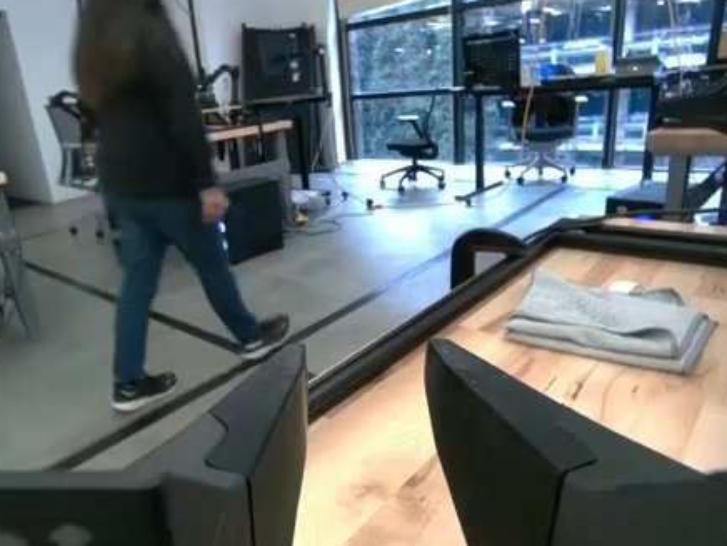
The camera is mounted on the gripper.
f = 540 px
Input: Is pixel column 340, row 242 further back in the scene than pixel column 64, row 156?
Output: No
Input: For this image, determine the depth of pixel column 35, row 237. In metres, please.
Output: 4.61
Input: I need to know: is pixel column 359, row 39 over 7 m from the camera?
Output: No
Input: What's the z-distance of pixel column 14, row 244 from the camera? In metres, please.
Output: 2.57
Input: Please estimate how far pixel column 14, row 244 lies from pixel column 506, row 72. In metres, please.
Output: 3.40
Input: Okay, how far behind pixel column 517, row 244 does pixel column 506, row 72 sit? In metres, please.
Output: 3.28
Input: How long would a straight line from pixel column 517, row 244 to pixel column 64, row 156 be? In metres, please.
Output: 4.91
